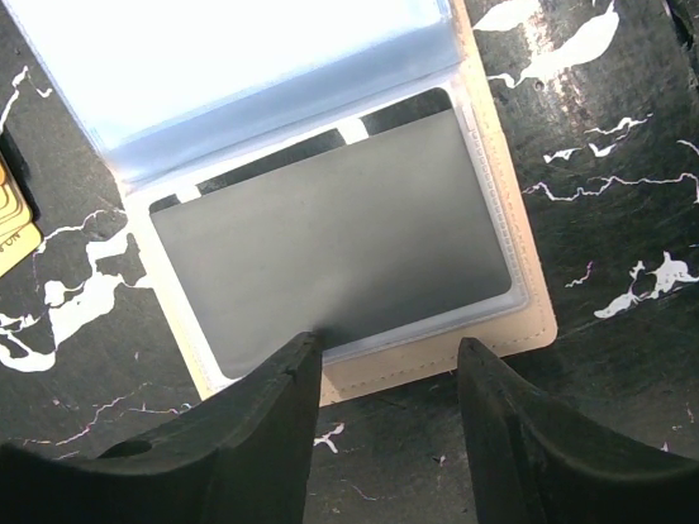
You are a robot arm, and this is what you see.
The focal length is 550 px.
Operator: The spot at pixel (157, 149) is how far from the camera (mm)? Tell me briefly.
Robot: The depth is 146 mm.
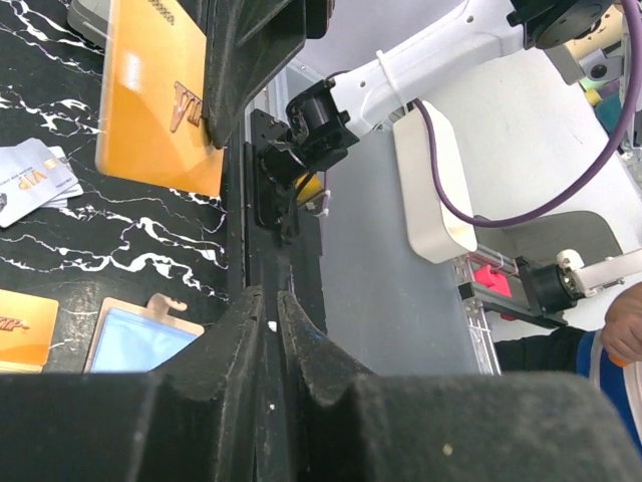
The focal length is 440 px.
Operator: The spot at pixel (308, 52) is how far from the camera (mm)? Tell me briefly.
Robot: The depth is 799 mm.
